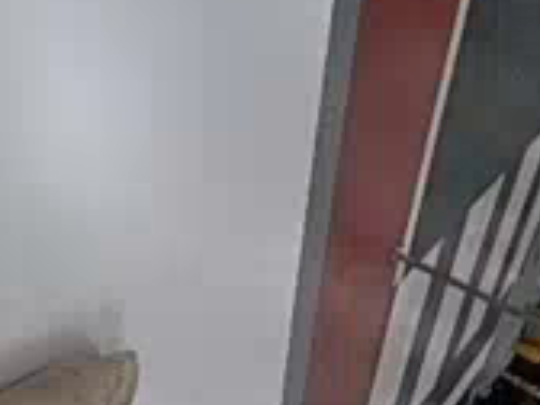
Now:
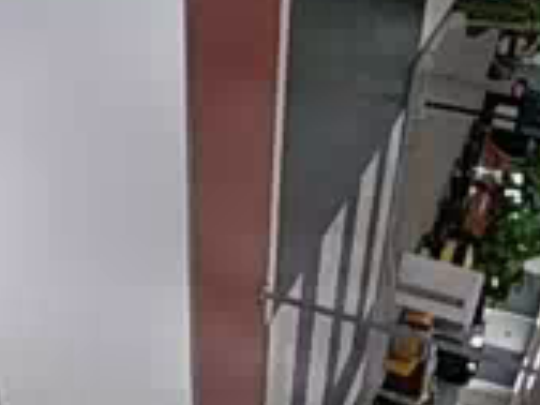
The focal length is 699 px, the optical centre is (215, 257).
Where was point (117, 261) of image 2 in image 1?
[225, 233]
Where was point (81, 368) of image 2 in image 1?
[175, 330]
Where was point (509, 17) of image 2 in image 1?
out of view
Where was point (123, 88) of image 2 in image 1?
[256, 62]
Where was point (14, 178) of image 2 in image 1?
[129, 146]
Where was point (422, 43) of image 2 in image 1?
out of view
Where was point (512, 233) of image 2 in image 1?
out of view
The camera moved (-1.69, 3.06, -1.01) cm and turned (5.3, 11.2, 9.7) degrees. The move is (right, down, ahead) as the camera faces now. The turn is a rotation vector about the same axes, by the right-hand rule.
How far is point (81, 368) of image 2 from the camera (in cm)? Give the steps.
Same point in image 1: (175, 330)
Lens distortion: small
With the camera's turn undone = (175, 330) rotated by (-5.3, -11.2, -9.7) degrees = (53, 417)
Disparity in y = 417 − 368 = 49 px
Pixels from centre = 417 − 257 = 160 px
Depth = (focal length × move down − pixels from centre × move ahead) ÷ disparity = (699 × 3.06 − 160 × (-1.01)) ÷ 49 = (2138.94 − (-161.6)) ÷ 49 = 2300.54 ÷ 49 = 46.9 cm
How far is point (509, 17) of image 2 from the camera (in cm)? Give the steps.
Same point in image 1: out of view, so can't triangulate
Estimated depth ≈ 792.6 cm
